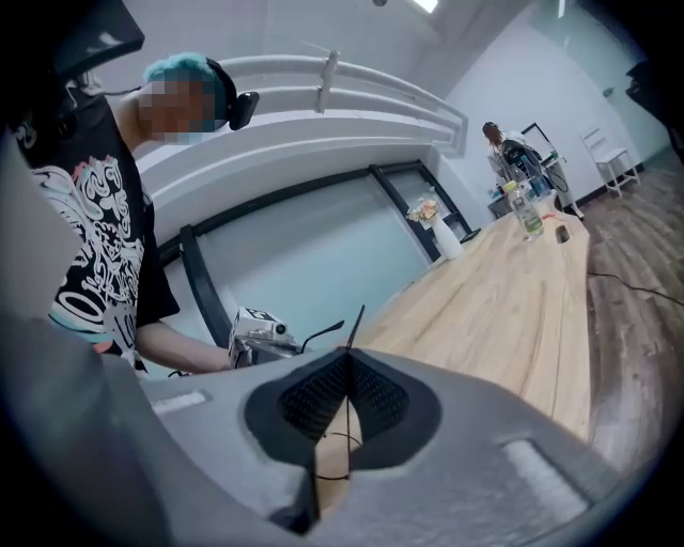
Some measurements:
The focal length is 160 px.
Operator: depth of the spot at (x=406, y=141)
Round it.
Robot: Roughly 1.5 m.
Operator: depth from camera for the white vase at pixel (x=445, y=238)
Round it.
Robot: Roughly 0.7 m.
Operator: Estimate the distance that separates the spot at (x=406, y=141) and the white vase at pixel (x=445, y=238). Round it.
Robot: Roughly 1.5 m.
